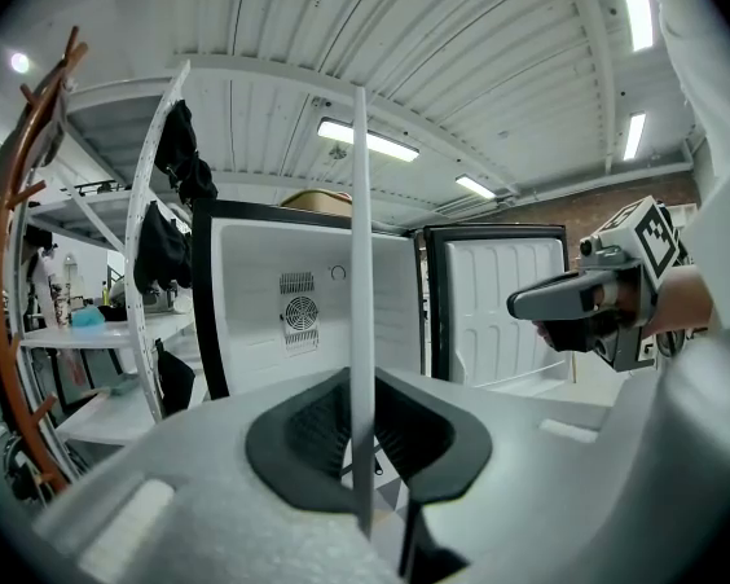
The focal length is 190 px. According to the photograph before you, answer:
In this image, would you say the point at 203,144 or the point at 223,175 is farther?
the point at 223,175

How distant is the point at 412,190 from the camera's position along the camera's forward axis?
3827mm

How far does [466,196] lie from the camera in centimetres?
396.3

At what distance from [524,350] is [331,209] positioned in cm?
55.6

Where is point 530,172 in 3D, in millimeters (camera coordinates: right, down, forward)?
(3218, -2224, 2714)

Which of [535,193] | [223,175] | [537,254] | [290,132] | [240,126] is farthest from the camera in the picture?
[535,193]

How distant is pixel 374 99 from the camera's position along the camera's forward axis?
1362 mm

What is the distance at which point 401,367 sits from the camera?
483 mm

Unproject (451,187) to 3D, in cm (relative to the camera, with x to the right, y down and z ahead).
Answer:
(183.8, -219.1, 360.3)

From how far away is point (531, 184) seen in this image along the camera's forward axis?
302.5 cm

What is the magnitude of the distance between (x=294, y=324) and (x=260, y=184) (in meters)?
3.275

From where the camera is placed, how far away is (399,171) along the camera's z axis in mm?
3002

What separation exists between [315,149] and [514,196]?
4091mm

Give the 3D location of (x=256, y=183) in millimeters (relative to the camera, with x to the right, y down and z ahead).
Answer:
(-1767, -1750, 2651)

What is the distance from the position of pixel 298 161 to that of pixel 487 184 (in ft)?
11.508

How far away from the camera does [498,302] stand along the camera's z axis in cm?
40.7

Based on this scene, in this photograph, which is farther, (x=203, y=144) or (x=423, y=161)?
(x=423, y=161)

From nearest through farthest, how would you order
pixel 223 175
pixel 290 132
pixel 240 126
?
pixel 240 126 < pixel 290 132 < pixel 223 175

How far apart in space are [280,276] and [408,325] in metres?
0.321

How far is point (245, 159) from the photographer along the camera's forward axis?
217.1cm

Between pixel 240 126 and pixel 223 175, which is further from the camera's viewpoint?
pixel 223 175

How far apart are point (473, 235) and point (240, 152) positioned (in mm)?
3051

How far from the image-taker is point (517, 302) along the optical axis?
161 millimetres
